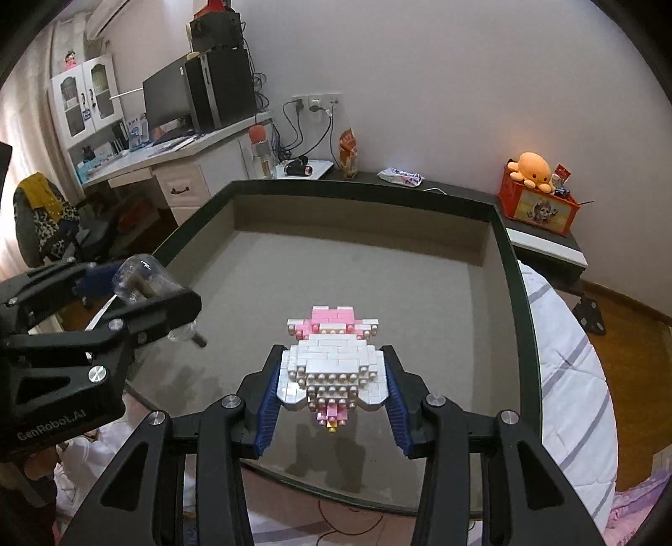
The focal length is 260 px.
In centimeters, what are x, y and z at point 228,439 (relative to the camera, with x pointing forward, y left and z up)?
(6.1, 2.9, -4.3)

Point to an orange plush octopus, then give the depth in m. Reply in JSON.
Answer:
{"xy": [534, 168], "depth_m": 0.646}

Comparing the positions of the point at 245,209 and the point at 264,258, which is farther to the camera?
the point at 245,209

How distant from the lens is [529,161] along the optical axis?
652 mm

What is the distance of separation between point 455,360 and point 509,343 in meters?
0.042

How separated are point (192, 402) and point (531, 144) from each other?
130.1cm

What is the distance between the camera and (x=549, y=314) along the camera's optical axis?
171 millimetres

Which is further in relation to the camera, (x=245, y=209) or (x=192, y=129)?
(x=192, y=129)

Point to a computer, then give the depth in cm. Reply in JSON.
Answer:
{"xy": [202, 93], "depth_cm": 72.3}

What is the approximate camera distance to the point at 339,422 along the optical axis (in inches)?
3.74

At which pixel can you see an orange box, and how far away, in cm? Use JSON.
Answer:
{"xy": [540, 208], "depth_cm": 72.0}

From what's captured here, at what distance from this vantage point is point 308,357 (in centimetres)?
9.7

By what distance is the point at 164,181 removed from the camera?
858 millimetres

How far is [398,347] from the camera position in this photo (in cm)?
17.2

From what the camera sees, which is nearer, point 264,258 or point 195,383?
point 195,383

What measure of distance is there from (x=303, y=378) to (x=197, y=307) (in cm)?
6.5

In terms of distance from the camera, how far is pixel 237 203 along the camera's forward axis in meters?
0.274

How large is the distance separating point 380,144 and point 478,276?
1.033m

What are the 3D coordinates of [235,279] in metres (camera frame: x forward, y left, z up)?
(0.233, 0.090, 0.009)

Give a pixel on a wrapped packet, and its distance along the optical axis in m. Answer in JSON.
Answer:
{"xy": [401, 177], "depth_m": 1.014}

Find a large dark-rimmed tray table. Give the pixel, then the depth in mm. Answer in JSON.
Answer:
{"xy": [510, 294], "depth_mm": 141}

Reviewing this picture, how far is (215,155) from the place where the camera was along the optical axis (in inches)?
32.63
